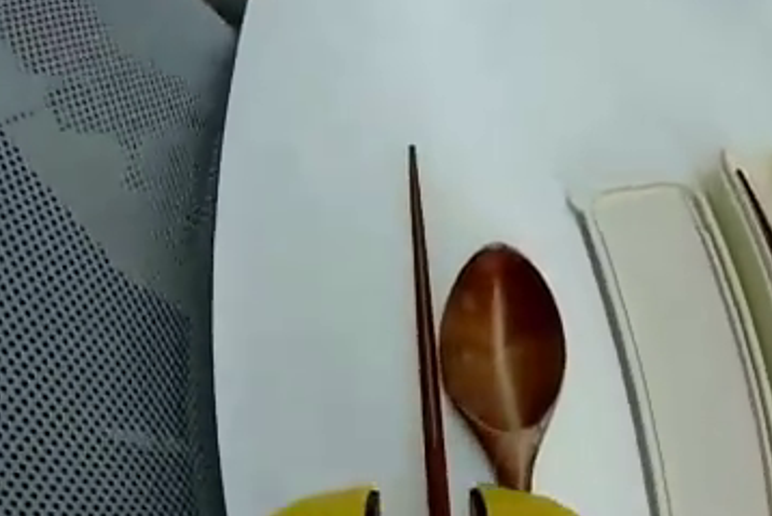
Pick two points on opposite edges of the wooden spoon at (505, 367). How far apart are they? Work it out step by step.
True size ≈ 3.9 cm
Opposite edges: (440, 367), (563, 367)
Size in pixels = 563 - 440 = 123 px
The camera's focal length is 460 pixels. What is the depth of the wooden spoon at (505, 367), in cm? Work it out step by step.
Depth = focal length · true size / size in pixels = 460 · 3.9 / 123 = 14.6 cm
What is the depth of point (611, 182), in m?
0.174
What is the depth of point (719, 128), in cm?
18.3
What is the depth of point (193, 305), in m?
0.188
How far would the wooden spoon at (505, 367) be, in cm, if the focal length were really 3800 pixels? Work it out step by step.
Depth = focal length · true size / size in pixels = 3800 · 3.9 / 123 = 120.5 cm
